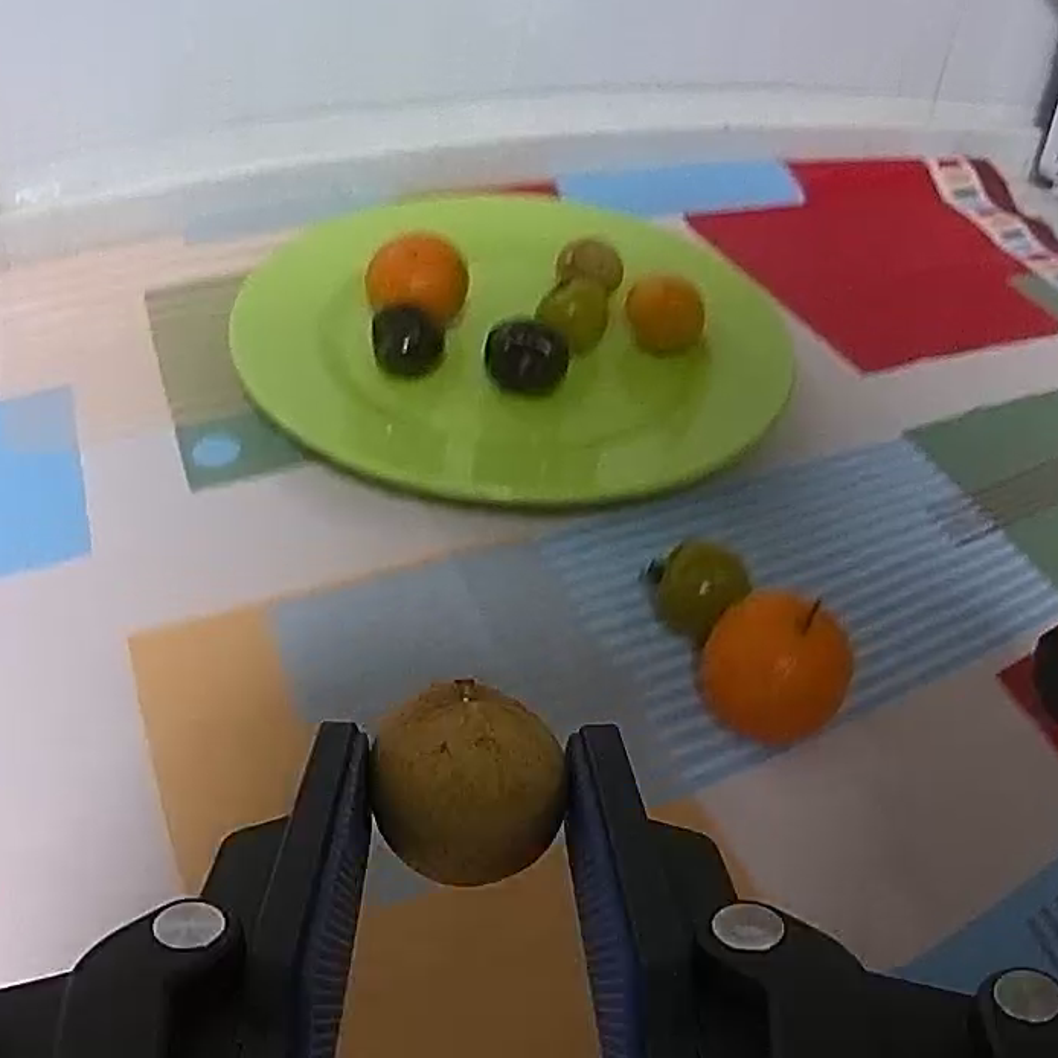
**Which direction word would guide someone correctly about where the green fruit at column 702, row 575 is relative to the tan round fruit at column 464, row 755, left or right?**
right

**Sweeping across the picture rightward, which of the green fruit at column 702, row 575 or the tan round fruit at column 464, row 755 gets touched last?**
the green fruit

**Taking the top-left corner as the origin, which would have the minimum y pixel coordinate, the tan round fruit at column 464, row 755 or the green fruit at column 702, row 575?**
the green fruit

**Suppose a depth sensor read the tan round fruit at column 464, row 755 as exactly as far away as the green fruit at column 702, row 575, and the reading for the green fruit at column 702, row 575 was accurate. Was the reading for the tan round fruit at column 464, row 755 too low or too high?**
too high

